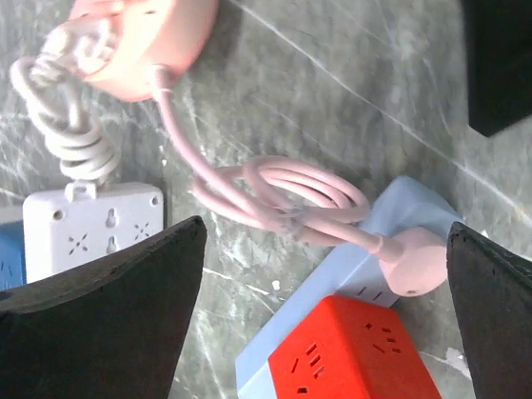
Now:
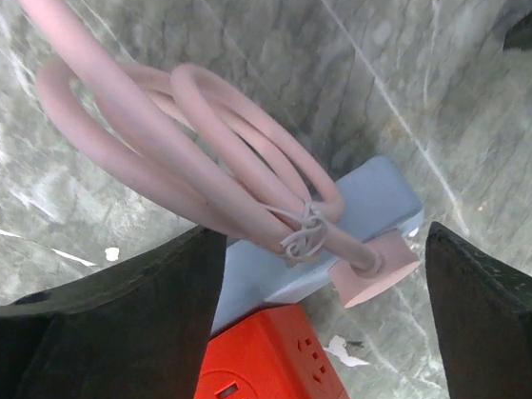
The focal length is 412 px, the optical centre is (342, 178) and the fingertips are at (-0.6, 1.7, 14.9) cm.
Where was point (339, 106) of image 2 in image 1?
[384, 153]
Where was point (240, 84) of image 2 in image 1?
[318, 158]
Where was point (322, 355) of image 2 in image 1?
[402, 343]
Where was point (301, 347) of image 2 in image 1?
[371, 328]
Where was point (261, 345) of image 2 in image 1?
[327, 318]
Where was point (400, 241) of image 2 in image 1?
[427, 236]
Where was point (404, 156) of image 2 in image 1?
[448, 176]
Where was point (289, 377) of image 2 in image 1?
[345, 342]
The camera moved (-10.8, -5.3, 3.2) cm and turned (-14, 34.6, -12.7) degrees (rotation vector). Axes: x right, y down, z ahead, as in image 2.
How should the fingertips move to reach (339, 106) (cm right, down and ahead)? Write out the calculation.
In image 1: (384, 153)
Lens distortion: small
Without the rotation = (384, 153) rotated by (14, -34.6, 12.7) degrees = (131, 15)
Disparity in x = 131 - 339 = -208 px
Pixels from centre = 131 - 342 = -211 px
Depth = (focal length · move right - pixels from centre · move ahead) / disparity = (412 · (-10.8) - (-211) · 3.2) / (-208) = (-4449.6 - (-675.2)) / (-208) = -3774.4 / (-208) = 18.1 cm
Right of the camera = (x - centre x) · depth / focal length = (339 - 342) · 18.1 / 412 = -0.1 cm
Down from the camera = (y - centre y) · depth / focal length = (106 - 178) · 18.1 / 412 = -3.2 cm
From the fingertips = (right, down, depth) - fingertips = (-0.1, -3.2, 18.1) - (-0.6, 1.7, 14.9) = (0.5, -4.9, 3.2) cm
Between the fingers? no
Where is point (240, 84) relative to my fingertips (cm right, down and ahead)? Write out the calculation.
In image 1: (318, 158)
Lens distortion: small
Without the rotation = (318, 158) rotated by (14, -34.6, 12.7) degrees = (34, -10)
Disparity in x = 34 - 240 = -206 px
Pixels from centre = 34 - 342 = -308 px
Depth = (focal length · move right - pixels from centre · move ahead) / disparity = (412 · (-10.8) - (-308) · 3.2) / (-206) = (-4449.6 - (-985.6)) / (-206) = -3464 / (-206) = 16.8 cm
Right of the camera = (x - centre x) · depth / focal length = (240 - 342) · 16.8 / 412 = -4.2 cm
Down from the camera = (y - centre y) · depth / focal length = (84 - 178) · 16.8 / 412 = -3.8 cm
From the fingertips = (right, down, depth) - fingertips = (-4.2, -3.8, 16.8) - (-0.6, 1.7, 14.9) = (-3.6, -5.5, 1.9) cm
Between the fingers? no
